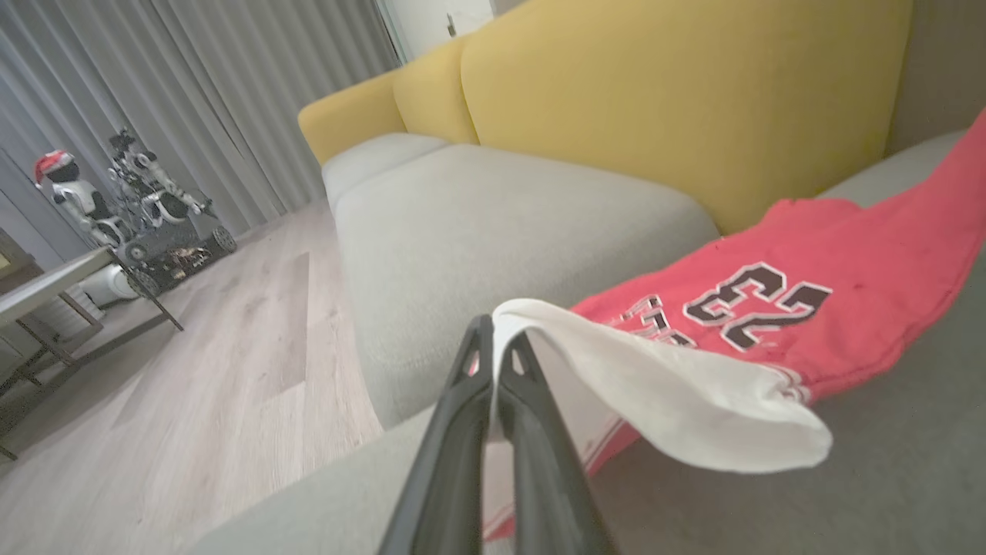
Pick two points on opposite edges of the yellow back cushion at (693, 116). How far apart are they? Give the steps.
Actual span ≈ 107.2 cm
Opposite edges: (471, 116), (890, 116)
Span in the image = 890 - 471 = 419 px
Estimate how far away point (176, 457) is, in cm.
96.7
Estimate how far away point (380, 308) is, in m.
0.55
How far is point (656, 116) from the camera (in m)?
0.61
